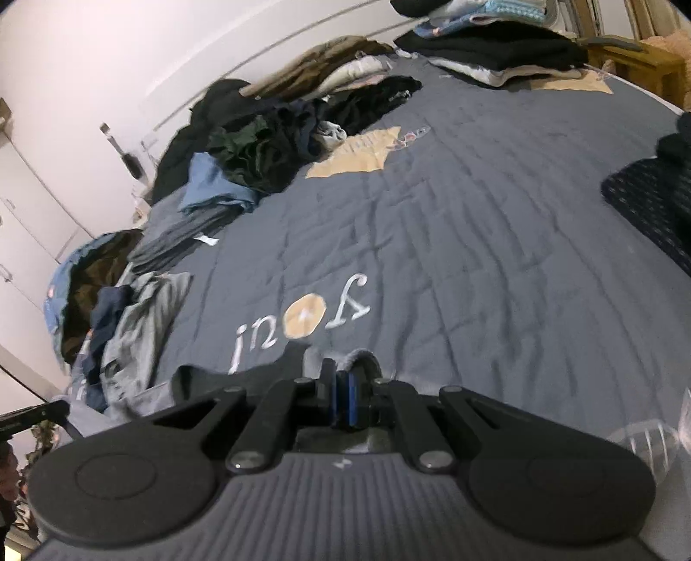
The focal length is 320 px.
The spot at x=178, y=462 sits 2 inches from the camera.
Seen from the camera, the spot at x=169, y=86 lies at a depth of 49 inches.
The estimated depth of the spot at x=444, y=371 from the camera is 10 inches.
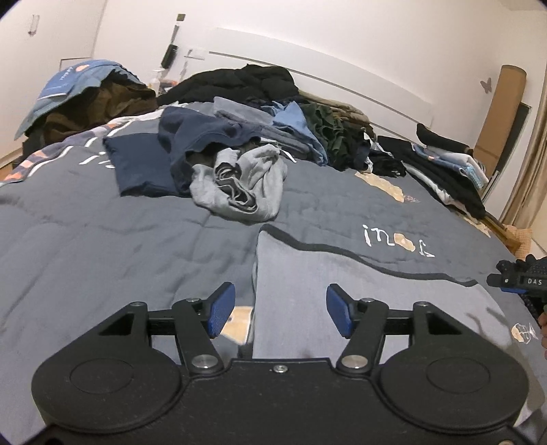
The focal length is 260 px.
The spot at x=490, y=181 sits 62 inches from the camera.
Seen from the camera, the spot at x=385, y=92 lies at a depth of 62 inches.
The estimated depth of the spot at x=334, y=210 from the camera is 20 inches.
